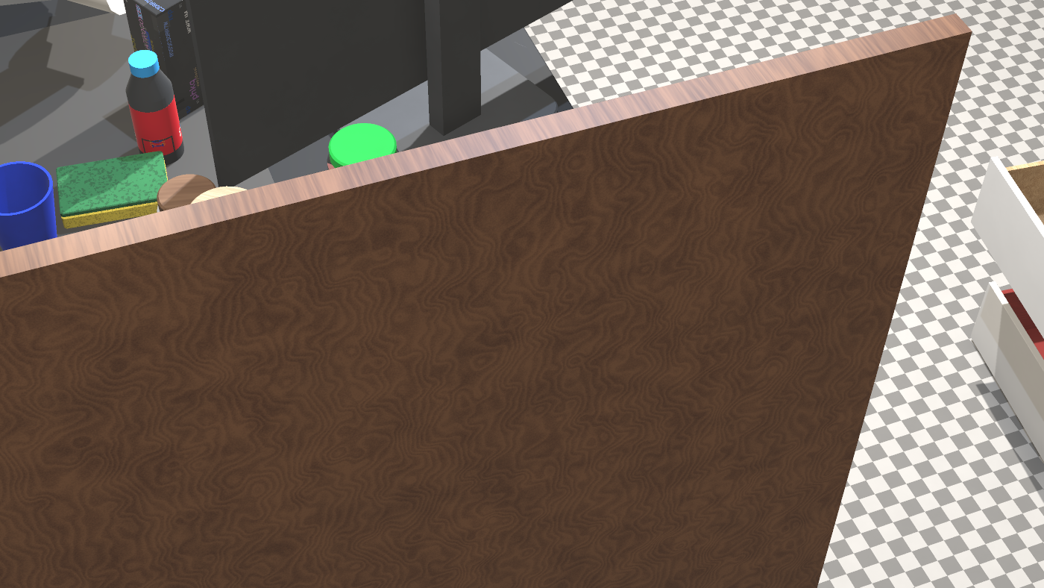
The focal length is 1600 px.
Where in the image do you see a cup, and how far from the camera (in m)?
[21, 196], 1.663 m

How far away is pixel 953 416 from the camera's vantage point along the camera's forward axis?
273.5 cm

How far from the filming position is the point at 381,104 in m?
1.719

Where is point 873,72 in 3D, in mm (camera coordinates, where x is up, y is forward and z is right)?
(144, 1036, 228)

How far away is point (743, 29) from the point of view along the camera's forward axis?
3.435 metres

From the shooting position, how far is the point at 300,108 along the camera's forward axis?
64.37 inches

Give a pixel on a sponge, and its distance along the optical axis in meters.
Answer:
(110, 189), 1.699 meters

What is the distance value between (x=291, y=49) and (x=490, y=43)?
28.8 centimetres

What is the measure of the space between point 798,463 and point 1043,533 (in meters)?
1.380

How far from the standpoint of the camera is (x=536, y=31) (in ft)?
11.225

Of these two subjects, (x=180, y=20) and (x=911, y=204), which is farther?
(x=180, y=20)

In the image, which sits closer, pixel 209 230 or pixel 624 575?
pixel 209 230

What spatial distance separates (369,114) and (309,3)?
0.265 metres

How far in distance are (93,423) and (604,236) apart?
34.8cm

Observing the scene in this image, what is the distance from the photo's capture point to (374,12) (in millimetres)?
1627

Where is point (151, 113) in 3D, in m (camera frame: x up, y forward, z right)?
(0.192, 1.701, -0.395)

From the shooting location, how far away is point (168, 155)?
1.751 meters

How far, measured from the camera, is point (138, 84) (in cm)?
168.3

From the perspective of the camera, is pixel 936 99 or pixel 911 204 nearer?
pixel 936 99
